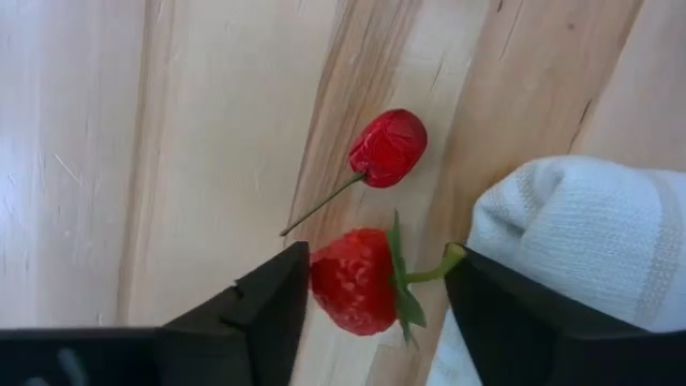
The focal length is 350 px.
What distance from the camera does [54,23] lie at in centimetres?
10.6

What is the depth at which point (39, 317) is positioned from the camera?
0.445 feet

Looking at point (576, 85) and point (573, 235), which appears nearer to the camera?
point (573, 235)

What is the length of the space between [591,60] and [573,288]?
2.78 inches

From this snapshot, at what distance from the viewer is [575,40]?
0.345ft

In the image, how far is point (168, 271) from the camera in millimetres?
129

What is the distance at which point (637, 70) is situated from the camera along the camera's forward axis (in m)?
0.107

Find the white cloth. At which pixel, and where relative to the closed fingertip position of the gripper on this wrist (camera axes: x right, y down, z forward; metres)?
[580,236], offset (0.050, -0.009, -0.022)

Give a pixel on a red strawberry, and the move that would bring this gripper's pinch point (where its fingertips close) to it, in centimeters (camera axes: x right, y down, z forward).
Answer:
(352, 281), offset (-0.8, 0.7, -0.4)

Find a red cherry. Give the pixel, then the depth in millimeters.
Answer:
(388,147), 103 millimeters

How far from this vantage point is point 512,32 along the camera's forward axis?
0.344ft

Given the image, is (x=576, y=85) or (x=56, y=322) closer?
(x=576, y=85)

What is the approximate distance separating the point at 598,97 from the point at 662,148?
29 mm

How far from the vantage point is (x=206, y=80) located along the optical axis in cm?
11.0

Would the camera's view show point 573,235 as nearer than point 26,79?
Yes

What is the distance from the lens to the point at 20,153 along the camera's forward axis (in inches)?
4.63

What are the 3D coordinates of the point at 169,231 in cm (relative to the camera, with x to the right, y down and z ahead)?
(-6.3, 1.2, 12.5)

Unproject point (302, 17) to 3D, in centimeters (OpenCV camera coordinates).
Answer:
(-1.3, -5.4, 10.5)

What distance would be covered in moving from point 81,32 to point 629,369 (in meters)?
0.153

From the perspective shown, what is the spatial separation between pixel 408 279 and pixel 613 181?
2.46 inches
